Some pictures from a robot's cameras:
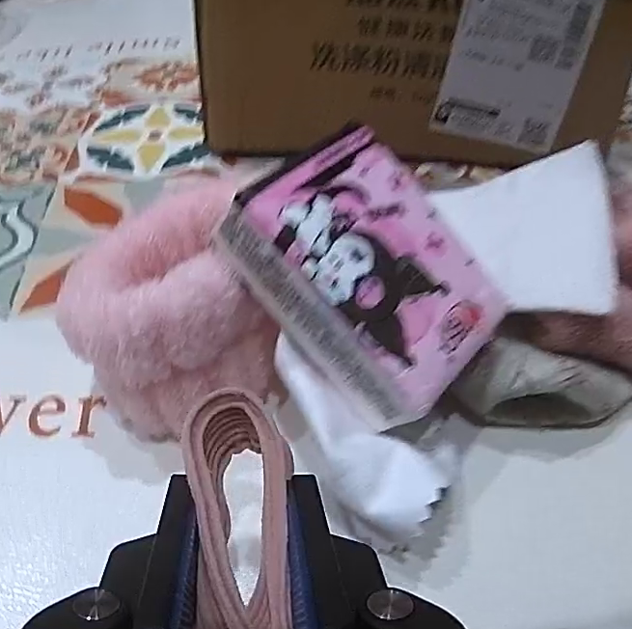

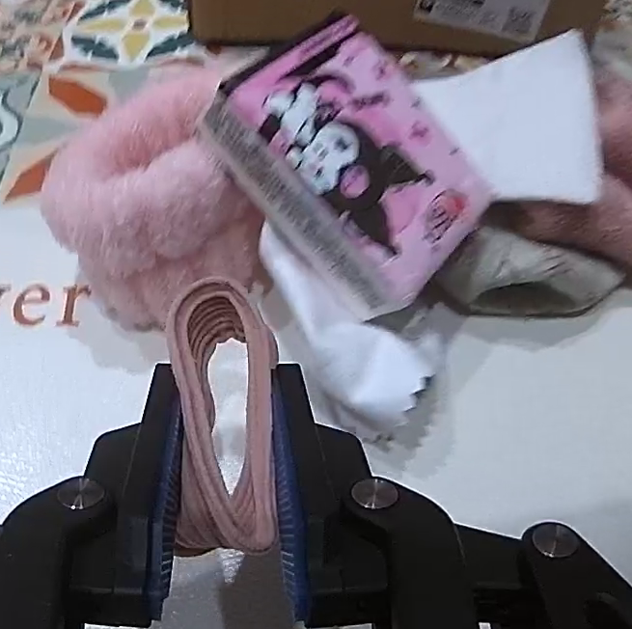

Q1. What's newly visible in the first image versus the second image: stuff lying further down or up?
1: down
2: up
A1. 2

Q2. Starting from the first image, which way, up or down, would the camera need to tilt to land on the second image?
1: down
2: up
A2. 1

